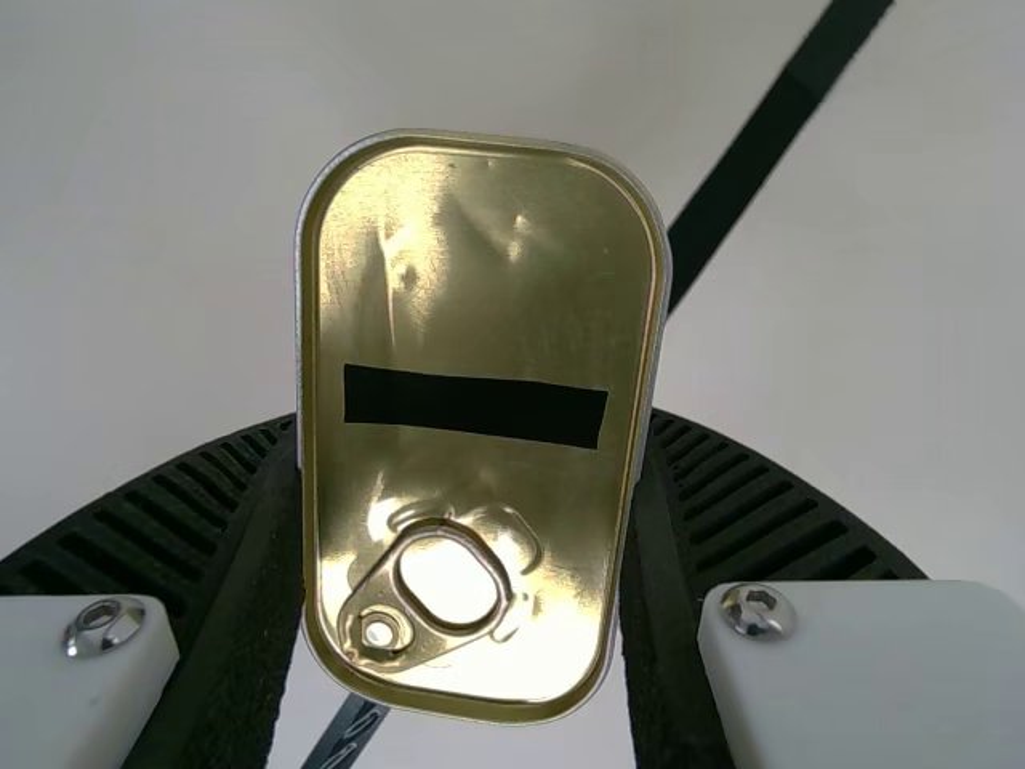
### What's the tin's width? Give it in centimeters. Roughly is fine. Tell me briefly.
Close to 5 cm.

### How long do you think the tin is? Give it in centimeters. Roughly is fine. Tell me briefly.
Estimated 9 cm.

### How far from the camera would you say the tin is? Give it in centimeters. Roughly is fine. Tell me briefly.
Approximately 9 cm.

